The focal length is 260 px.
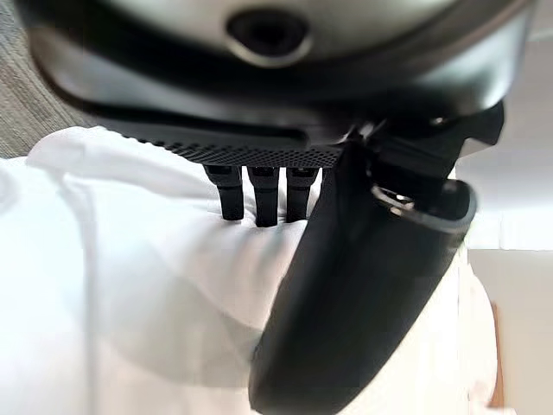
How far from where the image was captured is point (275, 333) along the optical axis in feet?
0.314

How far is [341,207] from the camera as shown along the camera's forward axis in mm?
79

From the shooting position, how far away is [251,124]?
6.5 cm

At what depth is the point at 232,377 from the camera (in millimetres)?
144

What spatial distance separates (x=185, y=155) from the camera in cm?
10.5

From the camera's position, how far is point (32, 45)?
5.2cm

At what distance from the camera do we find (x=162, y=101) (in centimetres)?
5.7

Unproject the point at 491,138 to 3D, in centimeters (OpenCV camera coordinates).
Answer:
(4.7, -1.8, 6.0)

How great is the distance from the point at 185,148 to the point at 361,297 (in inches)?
2.93

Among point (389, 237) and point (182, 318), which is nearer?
point (389, 237)

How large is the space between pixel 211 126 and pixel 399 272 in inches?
2.52

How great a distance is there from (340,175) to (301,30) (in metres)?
0.036

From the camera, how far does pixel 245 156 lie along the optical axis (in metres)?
0.102

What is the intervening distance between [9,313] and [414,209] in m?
0.199

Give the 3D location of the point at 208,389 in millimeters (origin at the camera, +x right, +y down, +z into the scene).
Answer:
(-43, 91, 140)

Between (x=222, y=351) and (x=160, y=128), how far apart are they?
12.8 centimetres

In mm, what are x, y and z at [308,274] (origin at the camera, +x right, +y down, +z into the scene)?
(6, 19, 86)

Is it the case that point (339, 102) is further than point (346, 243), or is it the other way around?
point (346, 243)

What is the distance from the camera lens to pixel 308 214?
0.652 ft

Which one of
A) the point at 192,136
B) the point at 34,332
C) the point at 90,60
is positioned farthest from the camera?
the point at 34,332

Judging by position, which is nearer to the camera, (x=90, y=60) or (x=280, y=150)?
(x=90, y=60)

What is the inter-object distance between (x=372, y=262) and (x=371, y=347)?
1.18 inches

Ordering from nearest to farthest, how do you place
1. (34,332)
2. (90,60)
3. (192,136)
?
(90,60), (192,136), (34,332)
